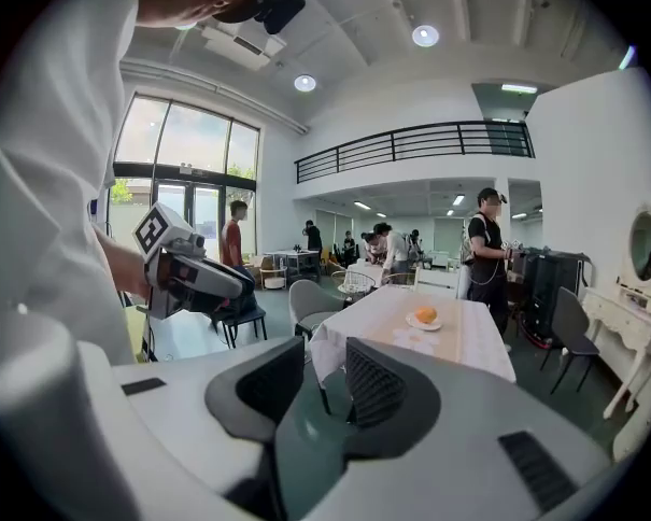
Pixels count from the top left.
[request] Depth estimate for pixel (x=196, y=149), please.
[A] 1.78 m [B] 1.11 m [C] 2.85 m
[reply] C
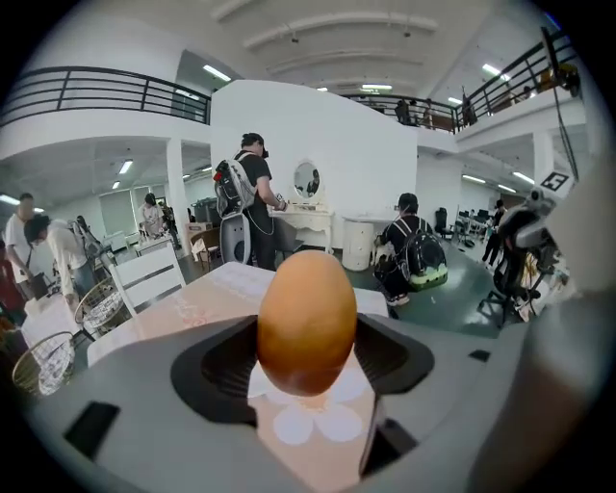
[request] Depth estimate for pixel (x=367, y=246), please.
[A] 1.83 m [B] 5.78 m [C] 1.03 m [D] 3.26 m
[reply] A
